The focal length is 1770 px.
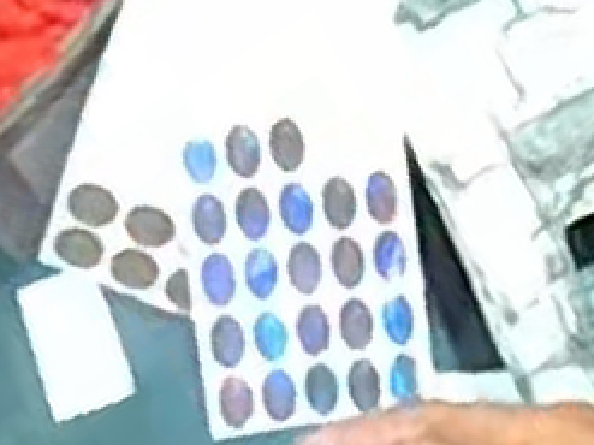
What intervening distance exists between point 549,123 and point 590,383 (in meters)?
0.110

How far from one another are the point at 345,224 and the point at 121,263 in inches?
3.93

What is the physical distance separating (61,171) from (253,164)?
85mm

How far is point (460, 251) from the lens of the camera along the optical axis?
714mm

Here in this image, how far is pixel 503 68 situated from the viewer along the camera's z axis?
2.402ft

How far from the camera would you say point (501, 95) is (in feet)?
2.393

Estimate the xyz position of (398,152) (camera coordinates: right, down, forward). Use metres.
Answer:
(0.042, -0.029, 0.737)

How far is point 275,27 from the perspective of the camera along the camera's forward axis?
735 millimetres

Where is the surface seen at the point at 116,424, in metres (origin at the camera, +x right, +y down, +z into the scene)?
(-0.076, 0.086, 0.780)

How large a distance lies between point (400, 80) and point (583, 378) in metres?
0.146

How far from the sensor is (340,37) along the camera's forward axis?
738mm

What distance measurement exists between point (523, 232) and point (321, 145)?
0.305 feet

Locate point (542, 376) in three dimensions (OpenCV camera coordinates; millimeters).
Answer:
(96, 61, 694)

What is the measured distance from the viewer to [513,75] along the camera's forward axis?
0.731 meters

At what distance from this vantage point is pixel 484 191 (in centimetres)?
71.7

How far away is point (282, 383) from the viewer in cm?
75.9

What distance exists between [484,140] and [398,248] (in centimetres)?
6.1

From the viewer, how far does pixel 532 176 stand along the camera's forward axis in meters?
0.720
